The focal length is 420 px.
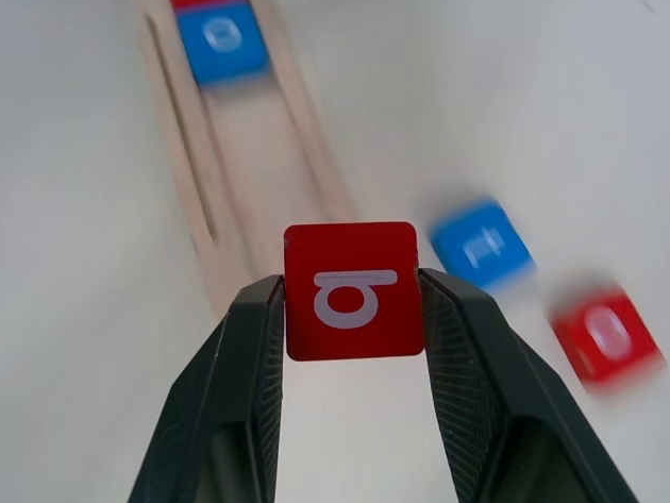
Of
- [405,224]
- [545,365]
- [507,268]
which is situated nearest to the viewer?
[545,365]

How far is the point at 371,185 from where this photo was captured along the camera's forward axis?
0.176m

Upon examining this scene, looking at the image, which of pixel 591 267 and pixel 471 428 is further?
pixel 591 267

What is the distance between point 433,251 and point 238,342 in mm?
118

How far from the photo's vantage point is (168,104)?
0.586ft

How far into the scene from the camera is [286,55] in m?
0.184

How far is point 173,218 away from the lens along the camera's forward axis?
167 millimetres

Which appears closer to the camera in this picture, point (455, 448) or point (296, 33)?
point (455, 448)

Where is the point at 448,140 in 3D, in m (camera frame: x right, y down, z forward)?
(0.050, -0.048, 0.184)

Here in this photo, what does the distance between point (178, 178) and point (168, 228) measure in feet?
0.071

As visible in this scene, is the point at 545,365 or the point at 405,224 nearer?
the point at 545,365

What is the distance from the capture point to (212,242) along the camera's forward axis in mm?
166

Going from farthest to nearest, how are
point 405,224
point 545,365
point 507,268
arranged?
point 507,268 → point 405,224 → point 545,365

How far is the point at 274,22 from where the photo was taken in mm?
186

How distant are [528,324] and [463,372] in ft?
0.359

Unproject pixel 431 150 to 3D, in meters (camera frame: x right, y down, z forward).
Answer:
(0.042, -0.044, 0.182)

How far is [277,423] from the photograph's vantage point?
0.077 meters

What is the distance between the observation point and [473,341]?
67 mm

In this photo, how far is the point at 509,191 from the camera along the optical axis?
0.584 feet

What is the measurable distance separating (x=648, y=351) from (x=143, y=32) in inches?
9.83

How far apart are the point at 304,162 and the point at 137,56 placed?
0.297 feet

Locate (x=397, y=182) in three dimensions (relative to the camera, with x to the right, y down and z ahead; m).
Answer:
(0.026, -0.029, 0.177)

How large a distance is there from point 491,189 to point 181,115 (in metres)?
0.136
